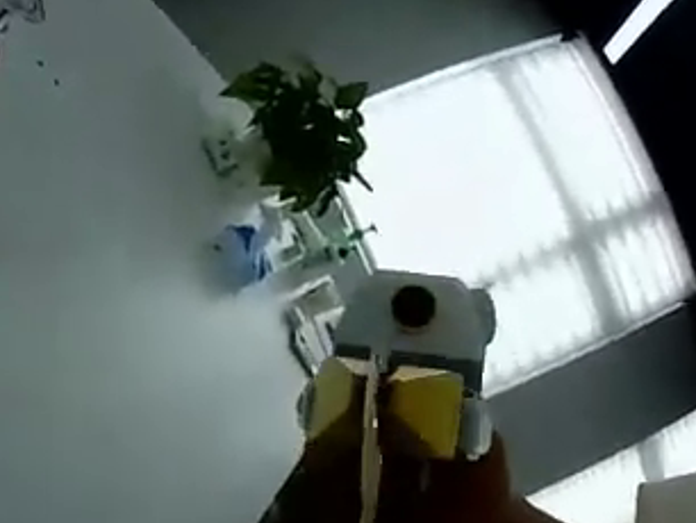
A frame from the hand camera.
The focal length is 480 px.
Query: Of the spot at pixel (560, 28) and the spot at pixel (28, 37), which sits deeper in the scene?
Result: Comparing the spot at pixel (28, 37) and the spot at pixel (560, 28), the more distant object is the spot at pixel (560, 28).
Query: Give me the direct distance from the spot at pixel (569, 351) to the spot at pixel (517, 133).
Result: The spot at pixel (569, 351) and the spot at pixel (517, 133) sit about 1.21 m from each other.
Query: Need depth of the spot at pixel (692, 339) from the camera.
Result: From the look of it, the spot at pixel (692, 339) is 2.28 m from the camera.
Query: For the spot at pixel (205, 440) and the spot at pixel (458, 158), which is farther from the camera?
Result: Ranking the spot at pixel (205, 440) and the spot at pixel (458, 158) by depth, the farther comes out as the spot at pixel (458, 158).
Query: Distance, the spot at pixel (458, 158) to the spot at pixel (205, 440)?
Result: Between the spot at pixel (458, 158) and the spot at pixel (205, 440), the distance is 2.23 m.
Query: What depth would a depth sensor at the camera report for the spot at pixel (569, 351)?
Result: From where the picture was taken, the spot at pixel (569, 351) is about 2.36 m away.
Query: I'd like the distance from the camera to the spot at pixel (517, 133).
Result: The distance from the camera to the spot at pixel (517, 133) is 2.44 m.
